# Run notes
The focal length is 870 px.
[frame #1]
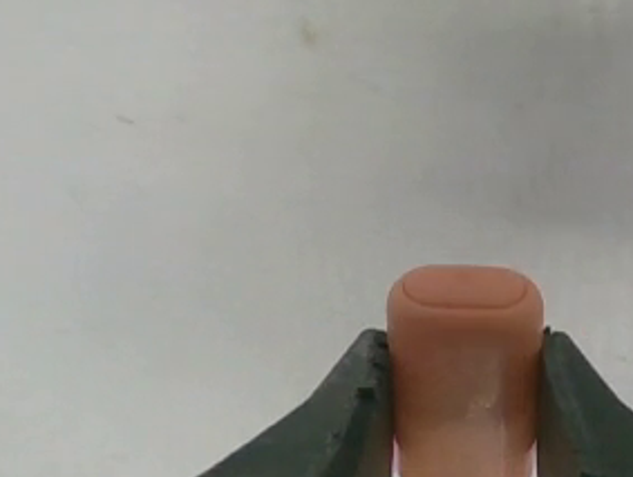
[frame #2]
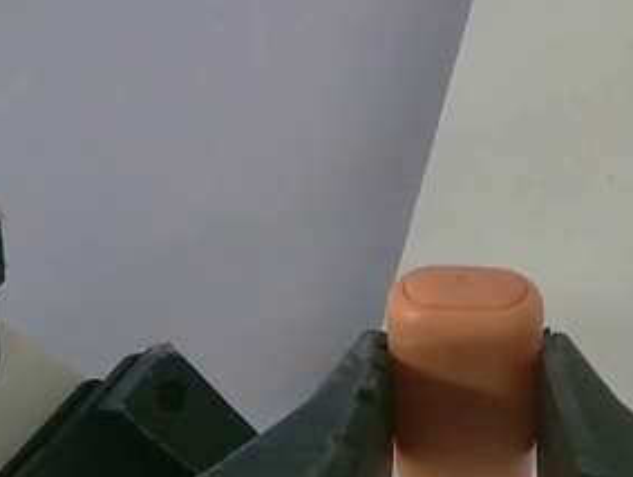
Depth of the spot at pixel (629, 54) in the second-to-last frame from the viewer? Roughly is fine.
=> 7 inches
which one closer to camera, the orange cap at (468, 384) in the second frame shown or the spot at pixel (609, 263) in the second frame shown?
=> the orange cap at (468, 384) in the second frame shown
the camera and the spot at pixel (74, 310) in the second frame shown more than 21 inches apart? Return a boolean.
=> true
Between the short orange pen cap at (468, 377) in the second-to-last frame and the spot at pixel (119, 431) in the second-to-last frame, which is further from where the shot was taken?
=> the spot at pixel (119, 431) in the second-to-last frame
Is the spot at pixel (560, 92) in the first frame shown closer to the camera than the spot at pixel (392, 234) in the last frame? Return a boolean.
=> true
